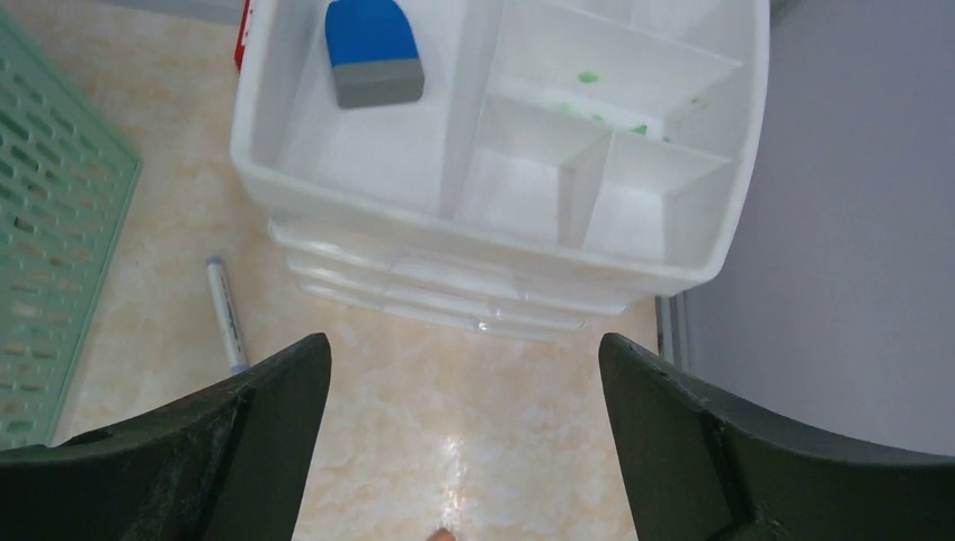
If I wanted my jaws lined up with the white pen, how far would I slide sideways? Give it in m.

left by 0.194 m

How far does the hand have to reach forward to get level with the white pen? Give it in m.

0.134 m

